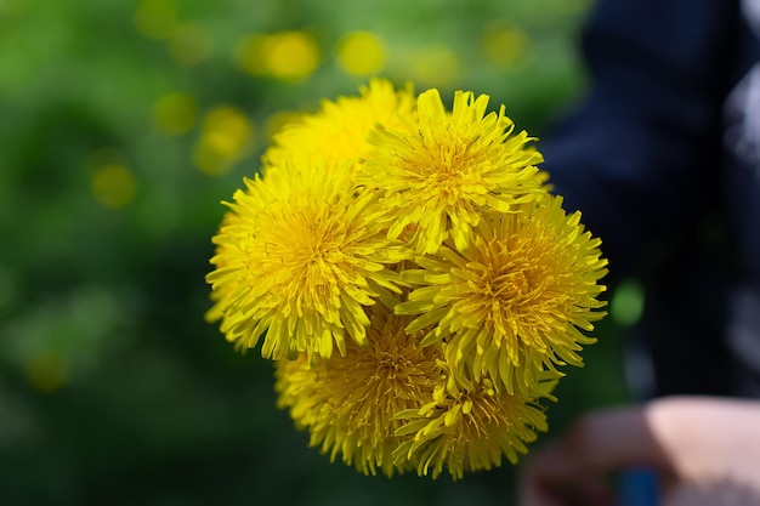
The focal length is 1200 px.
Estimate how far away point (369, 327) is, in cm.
27.1
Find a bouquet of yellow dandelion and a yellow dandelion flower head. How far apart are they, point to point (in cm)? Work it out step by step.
Bouquet of yellow dandelion: at (407, 280), depth ≈ 26.1 cm
Yellow dandelion flower head: at (512, 295), depth ≈ 26.2 cm
Gap in the image plane ≈ 2.3 cm
Depth gap = 26.2 - 26.1 = 0.1 cm
Total distance = sqrt(gap in the image plane^2 + depth gap^2) = sqrt(2.3^2 + 0.1^2) = 2.3 cm
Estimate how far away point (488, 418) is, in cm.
26.7
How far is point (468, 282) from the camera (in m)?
0.260
